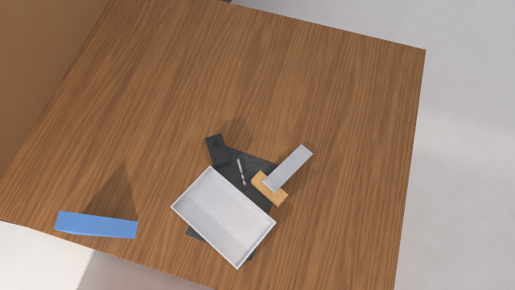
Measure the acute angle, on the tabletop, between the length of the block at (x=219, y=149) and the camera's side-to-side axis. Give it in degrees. 71°
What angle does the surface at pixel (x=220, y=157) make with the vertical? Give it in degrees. 89°
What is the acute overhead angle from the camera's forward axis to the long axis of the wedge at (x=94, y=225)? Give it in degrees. 87°
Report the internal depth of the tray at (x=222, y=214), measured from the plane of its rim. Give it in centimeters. 2.4 centimeters
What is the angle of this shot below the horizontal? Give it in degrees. 68°
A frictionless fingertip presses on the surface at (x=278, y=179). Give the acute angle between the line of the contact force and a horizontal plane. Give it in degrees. 74°
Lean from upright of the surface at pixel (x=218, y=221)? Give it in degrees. 90°
